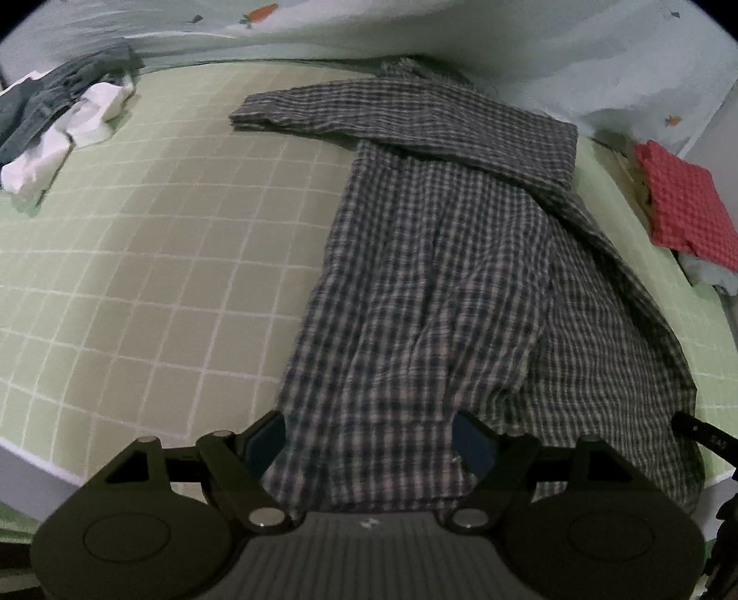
Q1. So which is further, point x=622, y=438 or point x=125, y=371?
A1. Point x=622, y=438 is deeper.

Q2. Say the depth of point x=587, y=160. Round it.
A2. 19 in or so.

Q3. Depth order question: does point x=149, y=197 come after point x=509, y=325 going away from the camera?
A3. yes

Q4. Measure how far point x=154, y=139 and point x=109, y=177 are from each other. Round it.
A4. About 3 in.

